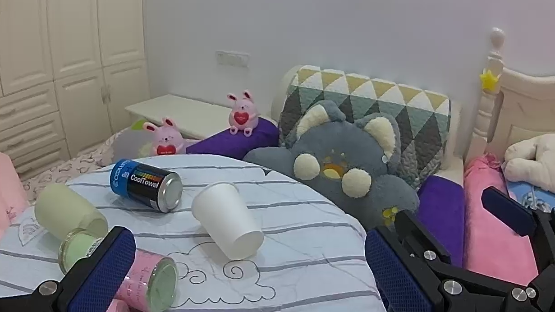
Q1. Which would survive longer if the image were gradually cropped from the right: the white paper cup at <227, 219> or the pale green jar at <78, 249>?
A1. the pale green jar

Q2. Under the convention that brightness falls off with distance from the lens in a depth image, which object shows up more dimly, the blue CoolTowel can at <146, 183> or the pale green jar at <78, 249>?
A2. the blue CoolTowel can

Q3. Which of the blue CoolTowel can at <146, 183> or the pale green jar at <78, 249> would a wiper moving downward from the image's top border reach sooner?
A3. the blue CoolTowel can

